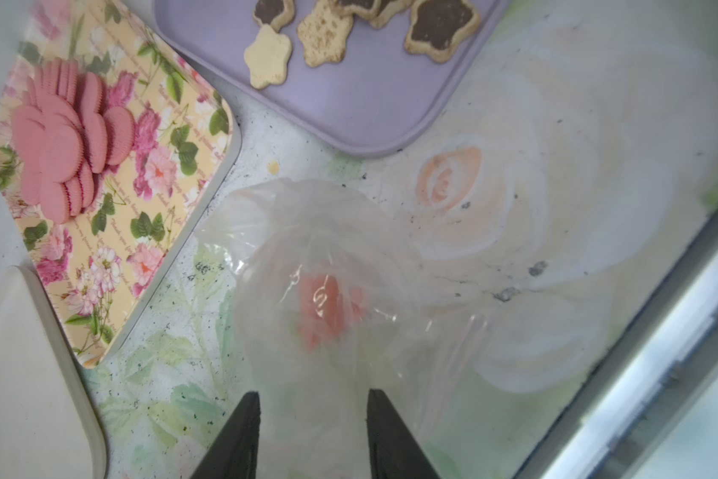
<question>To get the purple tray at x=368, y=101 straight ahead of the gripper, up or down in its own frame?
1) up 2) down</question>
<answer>1</answer>
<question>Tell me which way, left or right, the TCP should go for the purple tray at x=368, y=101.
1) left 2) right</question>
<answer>2</answer>
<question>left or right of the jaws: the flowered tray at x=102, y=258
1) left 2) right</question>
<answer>1</answer>
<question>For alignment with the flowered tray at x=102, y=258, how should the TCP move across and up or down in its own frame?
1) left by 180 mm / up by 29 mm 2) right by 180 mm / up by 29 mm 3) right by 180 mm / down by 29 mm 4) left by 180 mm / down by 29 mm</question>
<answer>4</answer>
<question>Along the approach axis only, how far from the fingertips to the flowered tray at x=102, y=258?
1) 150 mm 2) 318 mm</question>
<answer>1</answer>
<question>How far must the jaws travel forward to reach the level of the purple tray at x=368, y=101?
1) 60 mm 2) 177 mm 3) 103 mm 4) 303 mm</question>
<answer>3</answer>
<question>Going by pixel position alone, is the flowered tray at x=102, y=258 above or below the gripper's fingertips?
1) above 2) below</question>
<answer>1</answer>
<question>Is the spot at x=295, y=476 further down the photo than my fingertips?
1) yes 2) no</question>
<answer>1</answer>
